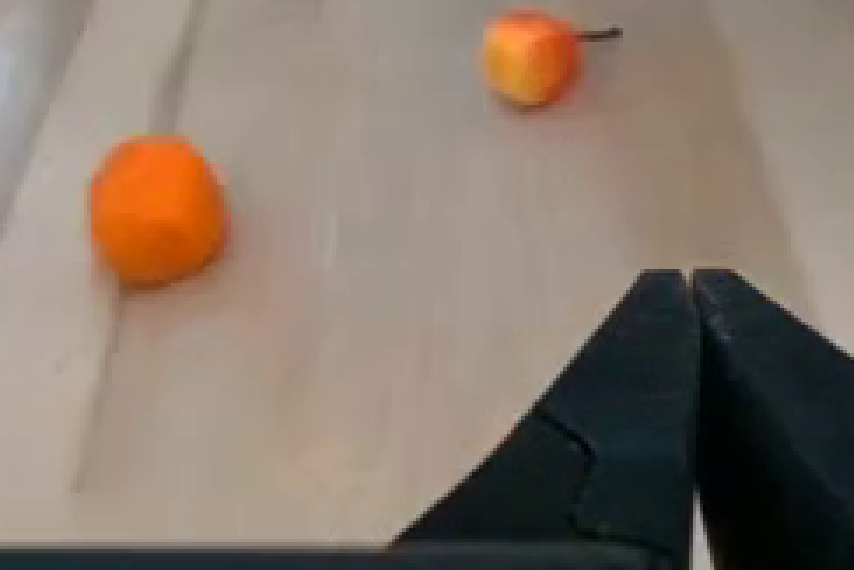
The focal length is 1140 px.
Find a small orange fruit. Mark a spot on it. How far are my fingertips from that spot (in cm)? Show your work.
Where the fingertips would meet: pixel (680, 316), depth ≈ 10.9 cm
Small orange fruit: pixel (159, 197), depth ≈ 31.4 cm
Ahead = object depth - fingertip depth = 31.4 - 10.9 = 20.5 cm
Right of the fingertips ≈ -12.5 cm
Down from the fingertips ≈ 0.2 cm
Straight-line distance = √(ahead² + right² + down²) = √(20.5² + (-12.5)² + 0.2²) = 24.0 cm
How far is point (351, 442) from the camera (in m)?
0.277
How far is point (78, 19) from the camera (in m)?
0.443
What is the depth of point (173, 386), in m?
0.297
